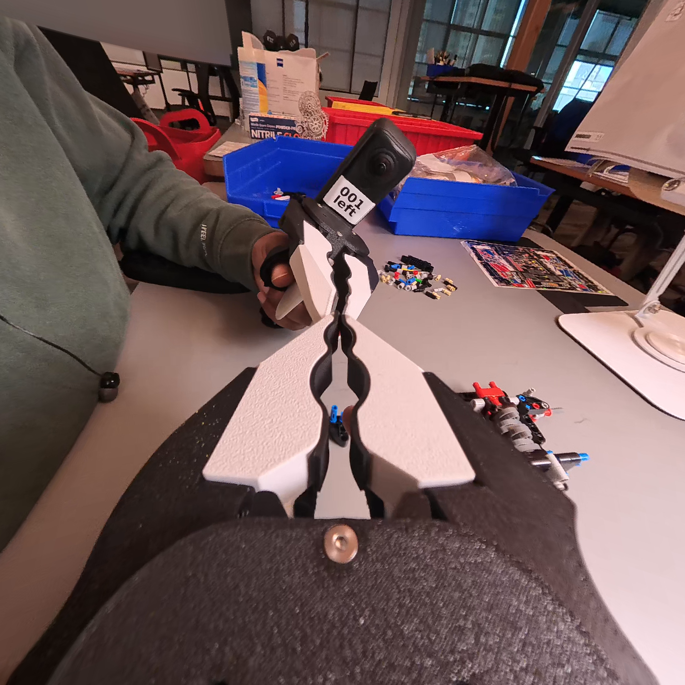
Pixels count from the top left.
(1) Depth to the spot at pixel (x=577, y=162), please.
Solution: 1885 millimeters
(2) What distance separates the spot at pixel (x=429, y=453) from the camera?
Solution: 69 millimeters
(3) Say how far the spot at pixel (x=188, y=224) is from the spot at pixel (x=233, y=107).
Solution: 3841 millimeters
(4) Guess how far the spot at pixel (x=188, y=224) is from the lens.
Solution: 319 millimeters
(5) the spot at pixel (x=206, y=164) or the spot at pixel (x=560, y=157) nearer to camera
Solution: the spot at pixel (x=206, y=164)
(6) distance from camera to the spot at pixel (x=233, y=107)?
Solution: 3125 millimeters
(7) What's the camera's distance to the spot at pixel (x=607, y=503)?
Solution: 209 millimeters
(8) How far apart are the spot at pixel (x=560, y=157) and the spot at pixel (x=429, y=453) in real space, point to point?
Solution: 3911 millimeters
